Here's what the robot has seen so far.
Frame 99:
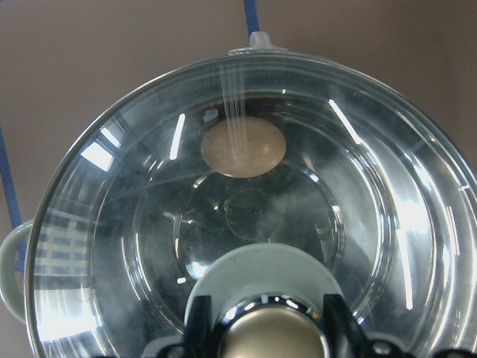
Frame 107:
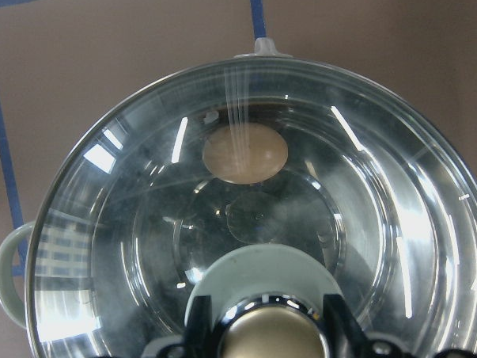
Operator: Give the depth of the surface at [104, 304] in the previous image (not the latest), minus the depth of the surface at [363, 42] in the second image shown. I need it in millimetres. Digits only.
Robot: -72
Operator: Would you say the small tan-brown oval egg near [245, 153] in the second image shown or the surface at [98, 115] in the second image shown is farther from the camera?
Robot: surface at [98, 115] in the second image shown
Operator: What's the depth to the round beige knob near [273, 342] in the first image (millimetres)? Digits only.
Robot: 130
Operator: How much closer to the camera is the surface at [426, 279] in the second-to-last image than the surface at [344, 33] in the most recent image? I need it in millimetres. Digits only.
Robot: 97
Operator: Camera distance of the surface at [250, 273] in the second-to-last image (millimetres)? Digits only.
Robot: 151
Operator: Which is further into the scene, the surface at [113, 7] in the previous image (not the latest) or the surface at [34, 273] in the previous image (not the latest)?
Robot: surface at [113, 7] in the previous image (not the latest)
